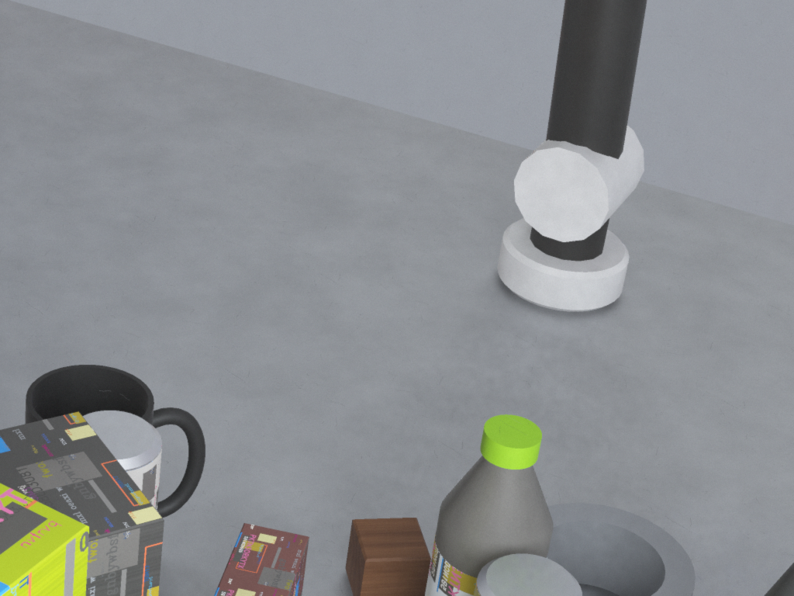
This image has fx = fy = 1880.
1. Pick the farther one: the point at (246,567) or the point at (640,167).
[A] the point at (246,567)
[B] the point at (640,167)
B
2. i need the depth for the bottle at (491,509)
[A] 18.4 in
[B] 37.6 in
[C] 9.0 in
B
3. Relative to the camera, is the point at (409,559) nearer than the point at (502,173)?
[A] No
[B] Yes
B
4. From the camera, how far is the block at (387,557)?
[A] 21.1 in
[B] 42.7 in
B
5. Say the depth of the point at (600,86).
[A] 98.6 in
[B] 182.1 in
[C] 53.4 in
C
